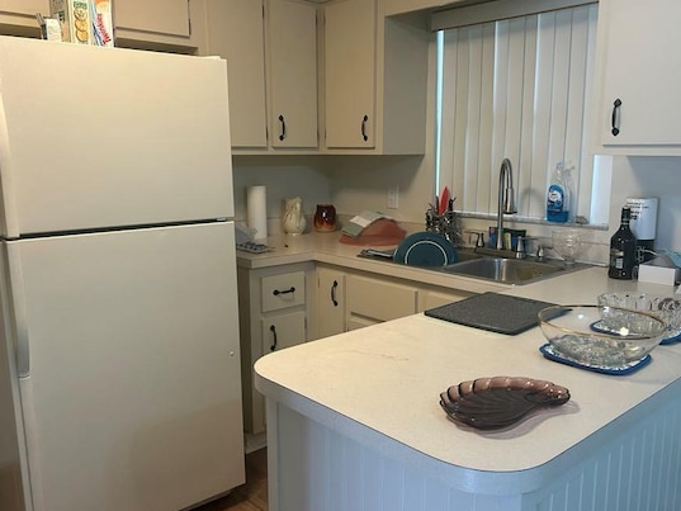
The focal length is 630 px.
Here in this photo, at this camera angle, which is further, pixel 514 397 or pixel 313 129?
pixel 313 129

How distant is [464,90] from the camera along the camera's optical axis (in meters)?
2.94

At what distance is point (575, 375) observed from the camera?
1.26 meters

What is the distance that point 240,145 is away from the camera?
9.63 feet

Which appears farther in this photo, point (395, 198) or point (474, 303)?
point (395, 198)

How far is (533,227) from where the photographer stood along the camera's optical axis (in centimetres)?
270

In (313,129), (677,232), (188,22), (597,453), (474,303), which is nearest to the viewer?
(597,453)

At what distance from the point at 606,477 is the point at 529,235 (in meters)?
1.68

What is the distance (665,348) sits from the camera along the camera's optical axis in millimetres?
1411

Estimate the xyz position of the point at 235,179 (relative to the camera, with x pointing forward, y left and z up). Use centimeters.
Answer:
(326, 54, 39)

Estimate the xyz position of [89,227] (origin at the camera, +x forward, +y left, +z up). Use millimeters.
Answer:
(1904, 752, 83)

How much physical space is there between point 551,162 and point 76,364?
1973 mm

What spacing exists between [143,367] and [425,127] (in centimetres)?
179

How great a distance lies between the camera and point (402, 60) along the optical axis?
2972mm

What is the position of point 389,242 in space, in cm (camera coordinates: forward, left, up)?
(310, -25, 6)

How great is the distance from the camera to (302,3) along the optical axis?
3091 millimetres

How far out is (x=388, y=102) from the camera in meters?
2.95

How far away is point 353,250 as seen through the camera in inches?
114

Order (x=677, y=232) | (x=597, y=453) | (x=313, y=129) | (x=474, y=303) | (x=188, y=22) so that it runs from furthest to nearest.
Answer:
(x=313, y=129)
(x=188, y=22)
(x=677, y=232)
(x=474, y=303)
(x=597, y=453)

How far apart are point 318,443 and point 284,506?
0.23m

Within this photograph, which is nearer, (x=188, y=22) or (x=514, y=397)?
(x=514, y=397)

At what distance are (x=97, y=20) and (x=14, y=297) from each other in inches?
34.3

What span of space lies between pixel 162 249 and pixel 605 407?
1.46 metres
